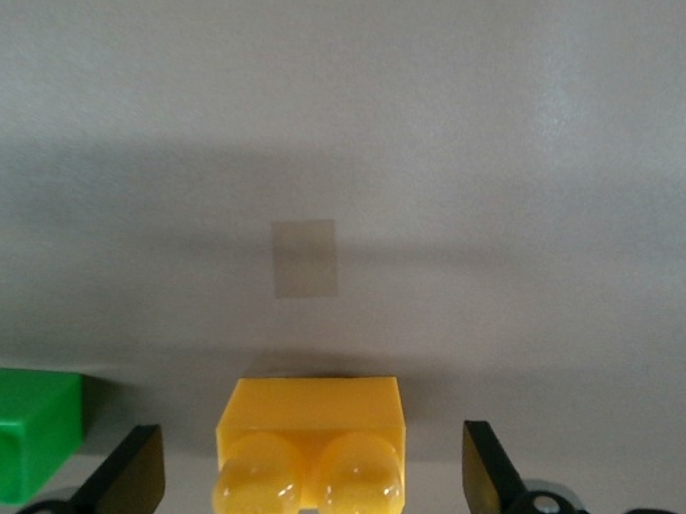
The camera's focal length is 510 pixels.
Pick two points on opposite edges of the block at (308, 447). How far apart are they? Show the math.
Real size ≈ 4.7 cm
Edge pixels: (307, 378), (309, 507)
Size in the image = √((309 − 307)² + (507 − 378)²) = 129 px
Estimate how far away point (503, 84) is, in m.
0.18
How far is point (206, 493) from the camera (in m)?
0.21
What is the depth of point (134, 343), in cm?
19.9
